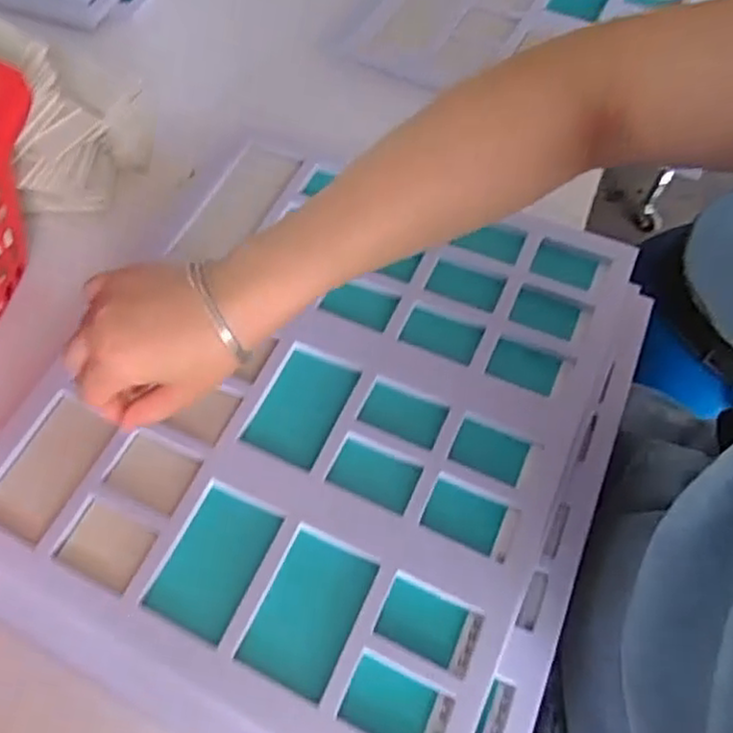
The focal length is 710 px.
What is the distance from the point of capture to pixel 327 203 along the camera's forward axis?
1.229ft

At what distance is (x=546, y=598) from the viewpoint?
0.468 metres

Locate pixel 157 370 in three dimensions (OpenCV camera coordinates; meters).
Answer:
(-0.114, 0.002, 0.372)

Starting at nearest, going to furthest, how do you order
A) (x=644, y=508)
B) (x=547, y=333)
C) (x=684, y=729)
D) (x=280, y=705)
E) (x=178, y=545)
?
(x=684, y=729) < (x=280, y=705) < (x=178, y=545) < (x=644, y=508) < (x=547, y=333)

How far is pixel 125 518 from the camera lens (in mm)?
440

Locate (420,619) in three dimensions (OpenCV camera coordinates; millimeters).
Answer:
(29, 151, 435)

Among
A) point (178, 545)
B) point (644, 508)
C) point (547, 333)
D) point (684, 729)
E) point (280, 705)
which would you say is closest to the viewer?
point (684, 729)

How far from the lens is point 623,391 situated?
0.545m

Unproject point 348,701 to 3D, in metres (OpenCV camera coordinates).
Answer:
(-0.013, 0.188, 0.402)

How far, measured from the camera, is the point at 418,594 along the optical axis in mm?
440

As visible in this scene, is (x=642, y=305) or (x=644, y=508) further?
(x=642, y=305)

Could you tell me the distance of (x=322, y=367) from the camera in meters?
0.520

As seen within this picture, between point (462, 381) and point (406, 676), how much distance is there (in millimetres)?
199

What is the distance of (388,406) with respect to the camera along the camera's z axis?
1.669 ft

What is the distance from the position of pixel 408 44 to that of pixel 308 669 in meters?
0.583

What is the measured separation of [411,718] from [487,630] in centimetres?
6.8

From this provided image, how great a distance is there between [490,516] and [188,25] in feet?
2.122

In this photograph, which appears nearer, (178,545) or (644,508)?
(178,545)

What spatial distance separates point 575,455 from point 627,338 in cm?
10.7

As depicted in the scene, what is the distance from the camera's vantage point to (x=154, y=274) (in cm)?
38.4

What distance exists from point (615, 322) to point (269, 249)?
0.300 metres

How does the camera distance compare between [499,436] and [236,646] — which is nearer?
[236,646]

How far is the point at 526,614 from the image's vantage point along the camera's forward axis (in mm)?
464
